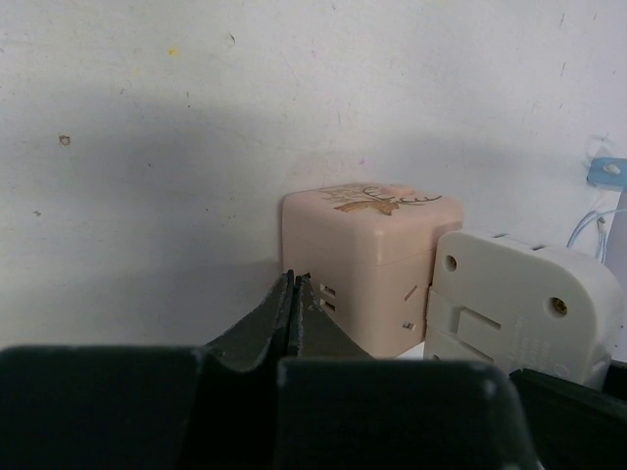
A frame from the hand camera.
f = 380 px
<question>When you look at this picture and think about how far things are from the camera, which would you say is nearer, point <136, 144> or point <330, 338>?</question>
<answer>point <330, 338></answer>
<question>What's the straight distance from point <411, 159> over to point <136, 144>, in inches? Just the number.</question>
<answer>5.6</answer>
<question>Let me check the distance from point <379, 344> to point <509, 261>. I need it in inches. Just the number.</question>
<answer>2.0</answer>
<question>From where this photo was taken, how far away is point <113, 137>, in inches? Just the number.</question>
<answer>4.7</answer>
